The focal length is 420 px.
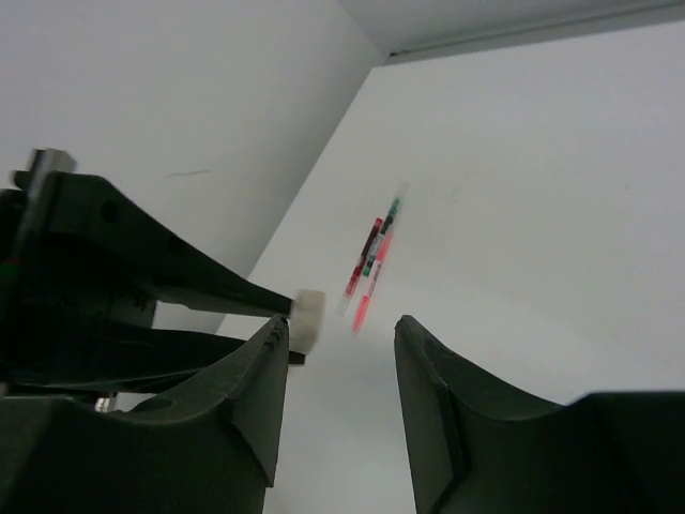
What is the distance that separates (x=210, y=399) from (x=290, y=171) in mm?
806

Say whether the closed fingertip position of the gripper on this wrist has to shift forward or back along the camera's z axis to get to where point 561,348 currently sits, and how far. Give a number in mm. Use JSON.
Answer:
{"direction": "forward", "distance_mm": 192}

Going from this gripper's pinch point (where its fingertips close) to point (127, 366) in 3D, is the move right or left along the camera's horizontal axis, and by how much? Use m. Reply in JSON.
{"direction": "left", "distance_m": 0.075}

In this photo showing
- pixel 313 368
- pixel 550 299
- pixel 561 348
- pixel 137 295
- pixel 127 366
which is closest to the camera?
pixel 127 366

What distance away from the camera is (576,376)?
32.4cm

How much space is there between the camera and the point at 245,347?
111mm

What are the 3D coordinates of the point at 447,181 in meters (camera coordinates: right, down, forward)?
(0.123, -0.096, 0.516)

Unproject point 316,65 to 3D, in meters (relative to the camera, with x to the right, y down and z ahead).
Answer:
(-0.061, -0.379, 0.818)

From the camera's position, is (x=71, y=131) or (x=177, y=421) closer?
(x=177, y=421)

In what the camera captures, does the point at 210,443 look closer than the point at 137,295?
Yes

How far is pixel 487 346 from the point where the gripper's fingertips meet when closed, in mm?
277

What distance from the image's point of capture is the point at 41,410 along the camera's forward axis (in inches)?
1.33

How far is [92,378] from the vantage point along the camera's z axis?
13.5 centimetres

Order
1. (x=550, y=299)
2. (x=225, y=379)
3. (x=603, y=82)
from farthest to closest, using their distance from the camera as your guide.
(x=603, y=82)
(x=550, y=299)
(x=225, y=379)

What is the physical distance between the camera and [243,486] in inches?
3.17

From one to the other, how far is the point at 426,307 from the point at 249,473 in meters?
0.38

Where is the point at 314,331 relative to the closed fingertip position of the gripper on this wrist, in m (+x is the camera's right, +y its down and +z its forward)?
(-0.011, 0.005, 0.017)

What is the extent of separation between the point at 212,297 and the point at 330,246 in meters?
0.45

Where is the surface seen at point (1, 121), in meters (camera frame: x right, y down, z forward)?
(-0.492, -0.196, 0.592)

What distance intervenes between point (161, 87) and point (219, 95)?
0.319ft

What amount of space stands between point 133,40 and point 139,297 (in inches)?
25.38

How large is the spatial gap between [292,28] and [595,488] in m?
0.87

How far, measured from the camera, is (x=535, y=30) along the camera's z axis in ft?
1.79

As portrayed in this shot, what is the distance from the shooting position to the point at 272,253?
0.73m

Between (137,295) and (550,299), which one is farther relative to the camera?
(550,299)

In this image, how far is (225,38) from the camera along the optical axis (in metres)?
0.72

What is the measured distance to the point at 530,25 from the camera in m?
0.56
